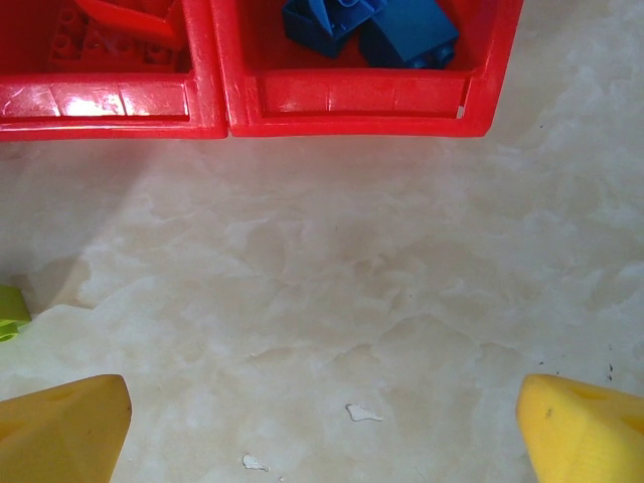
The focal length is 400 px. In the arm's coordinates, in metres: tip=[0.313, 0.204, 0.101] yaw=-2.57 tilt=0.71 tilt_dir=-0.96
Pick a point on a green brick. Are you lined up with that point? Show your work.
Green brick: pixel (8, 312)
Spot straight below the gripper: (330, 374)
Error right in the picture ~ -0.146 m
Error up in the picture ~ 0.028 m
Picture right, in the arm's axes = (cos(yaw), sin(yaw)) = (cos(-2.57), sin(-2.57)) = (-0.841, -0.541)
Picture up, in the arm's axes = (-sin(yaw), cos(yaw)) = (0.541, -0.841)
Move = error right * picture right + error up * picture up = -0.146 * (-0.841, -0.541) + 0.028 * (0.541, -0.841) = (0.138, 0.055) m
Goal = tip + move = (0.313, 0.204) + (0.138, 0.055) = (0.451, 0.259) m
Distance to move = sqrt(0.138**2 + 0.055**2) = 0.149 m
Lined up (within 0.02 m)? 0.149 >= 0.02, so no
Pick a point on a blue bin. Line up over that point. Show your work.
Blue bin: pixel (362, 97)
Spot straight below the gripper: (330, 374)
Error right in the picture ~ 0.017 m
Error up in the picture ~ 0.117 m
Picture right, in the arm's axes = (cos(yaw), sin(yaw)) = (cos(-2.57), sin(-2.57)) = (-0.841, -0.541)
Picture up, in the arm's axes = (-sin(yaw), cos(yaw)) = (0.541, -0.841)
Move = error right * picture right + error up * picture up = 0.017 * (-0.841, -0.541) + 0.117 * (0.541, -0.841) = (0.049, -0.108) m
Goal = tip + move = (0.313, 0.204) + (0.049, -0.108) = (0.362, 0.096) m
Distance to move = sqrt(0.049**2 + (-0.108)**2) = 0.119 m
Already lined up (within 0.02 m)? 0.119 >= 0.02, so no
